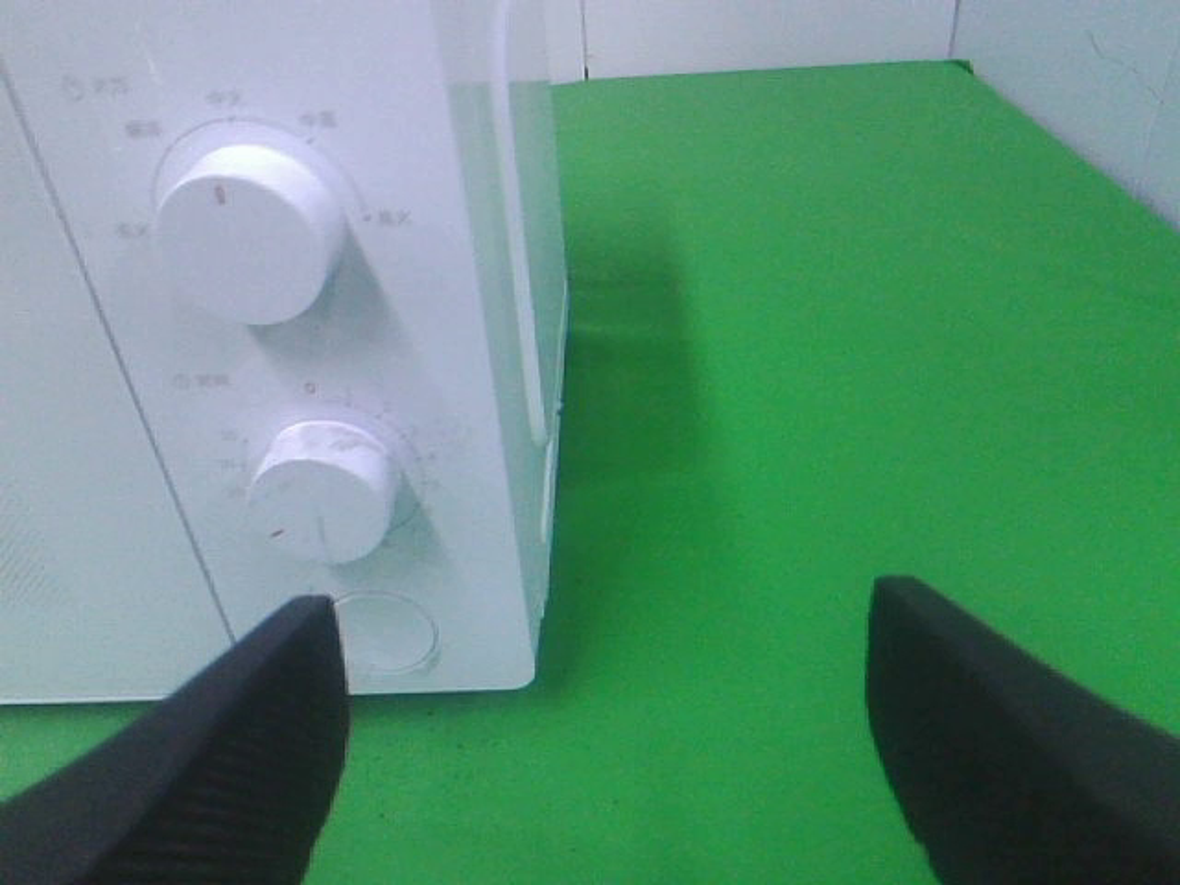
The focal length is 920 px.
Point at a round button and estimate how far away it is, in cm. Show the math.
Position in the image: (247, 225)
Edges: (206, 309), (290, 157)
Span in the image = sqrt((290 - 206)^2 + (309 - 157)^2) = 174 px
True span: about 4.0 cm
Distance from the camera = focal length * true span / span in the image = 920 * 4.0 / 174 = 21.1 cm
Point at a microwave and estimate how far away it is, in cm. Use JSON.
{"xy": [284, 299], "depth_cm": 20.8}
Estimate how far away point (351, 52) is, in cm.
19.3
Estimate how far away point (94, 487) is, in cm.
25.7
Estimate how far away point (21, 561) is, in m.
0.273
